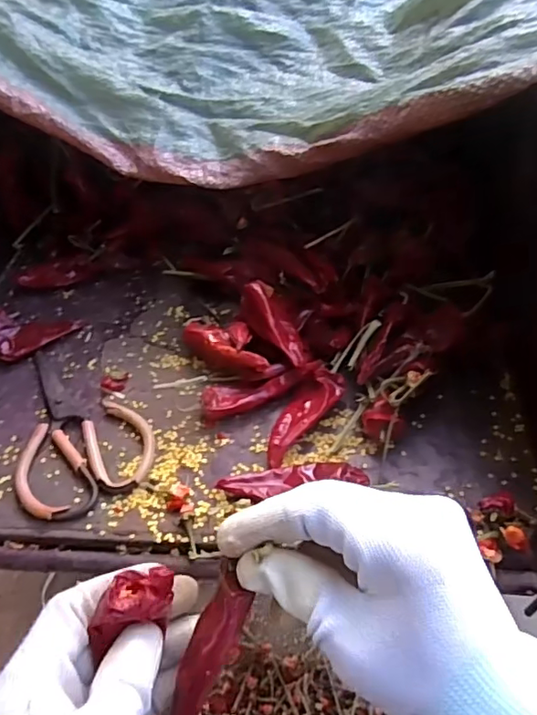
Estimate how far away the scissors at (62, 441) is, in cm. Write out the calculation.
Opposite edges: (38, 356), (38, 519)
True size across the line of sight: about 14.1 cm
Size in pixels = 519 - 356 = 163 px
Focal length: about 550 px
Distance from the camera = focal length * true size / size in pixels = 550 * 14.1 / 163 = 47.6 cm
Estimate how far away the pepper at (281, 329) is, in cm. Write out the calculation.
Opposite edges: (245, 284), (305, 367)
True size across the line of sight: about 9.1 cm
Size in pixels = sqrt((305 - 245)^2 + (367 - 284)^2) = 102 px
Distance from the camera = focal length * true size / size in pixels = 550 * 9.1 / 102 = 49.1 cm
